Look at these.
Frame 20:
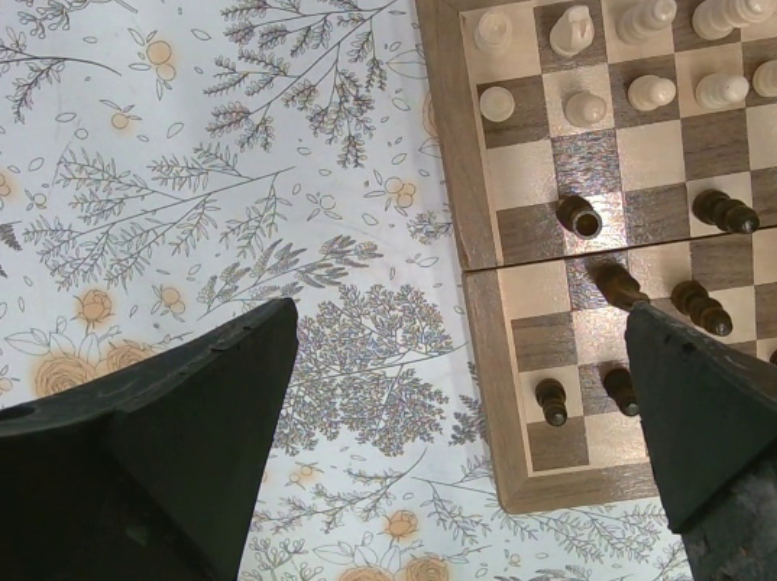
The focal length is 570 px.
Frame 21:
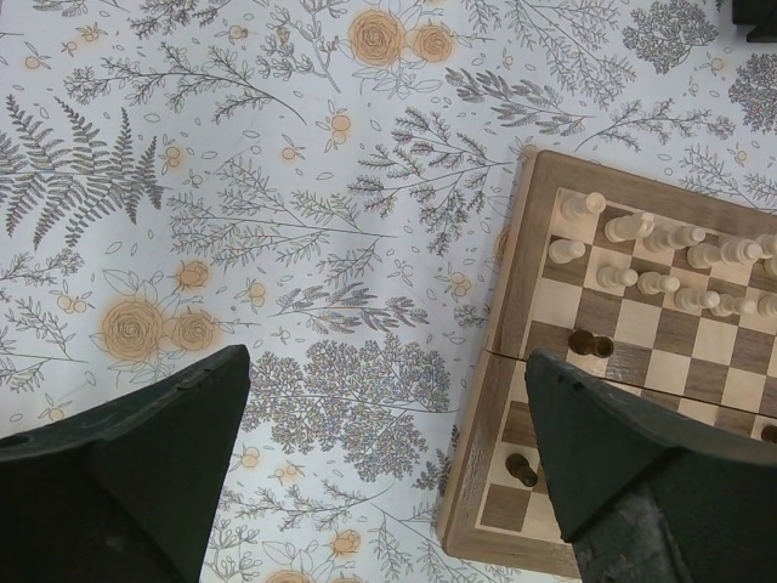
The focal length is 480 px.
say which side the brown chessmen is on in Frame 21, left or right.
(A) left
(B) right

B

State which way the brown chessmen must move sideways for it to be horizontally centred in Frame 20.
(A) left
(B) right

A

